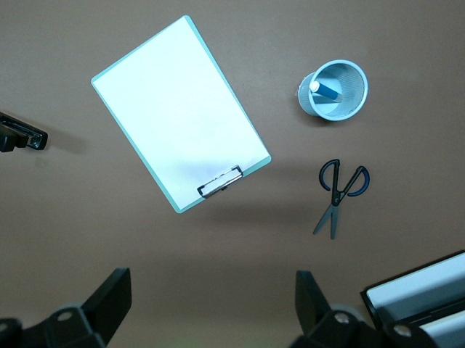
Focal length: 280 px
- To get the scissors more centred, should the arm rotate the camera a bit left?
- No.
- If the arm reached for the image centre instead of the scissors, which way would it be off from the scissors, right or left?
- Left.
